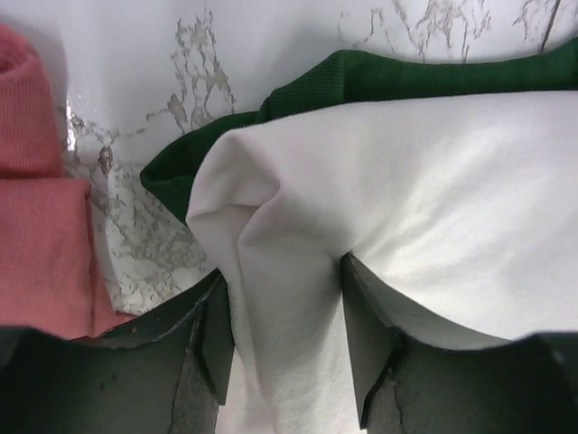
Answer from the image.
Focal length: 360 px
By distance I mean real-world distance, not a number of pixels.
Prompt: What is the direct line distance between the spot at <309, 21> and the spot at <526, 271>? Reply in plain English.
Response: 16.6 centimeters

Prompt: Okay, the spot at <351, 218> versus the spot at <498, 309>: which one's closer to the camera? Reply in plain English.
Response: The spot at <351, 218> is nearer the lens.

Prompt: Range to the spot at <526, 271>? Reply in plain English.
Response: Approximately 18.6 centimeters.

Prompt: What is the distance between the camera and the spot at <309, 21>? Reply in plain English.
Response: Roughly 12.0 centimeters from the viewpoint.

